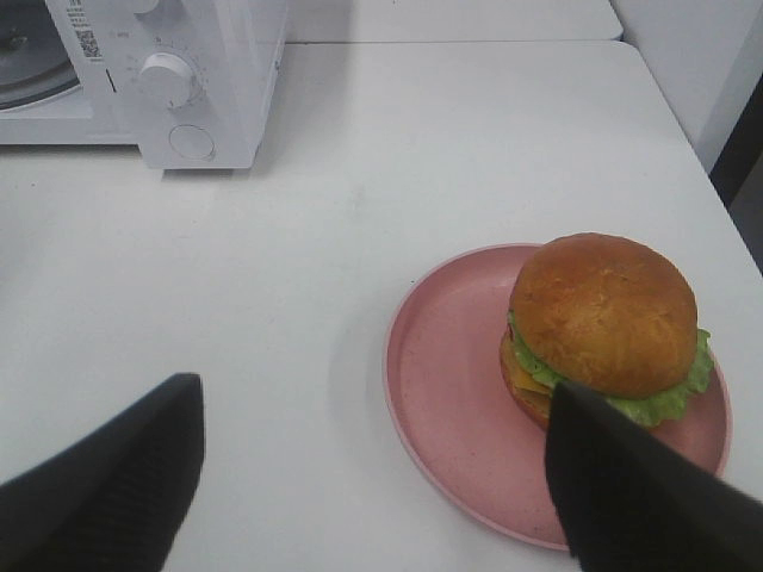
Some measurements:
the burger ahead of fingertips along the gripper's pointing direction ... 18 centimetres
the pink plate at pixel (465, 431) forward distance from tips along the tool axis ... 20 centimetres
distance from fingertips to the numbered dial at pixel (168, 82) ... 38 centimetres
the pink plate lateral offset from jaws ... 6 centimetres to the right
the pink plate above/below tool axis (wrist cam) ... 15 centimetres down
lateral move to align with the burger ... 12 centimetres to the right
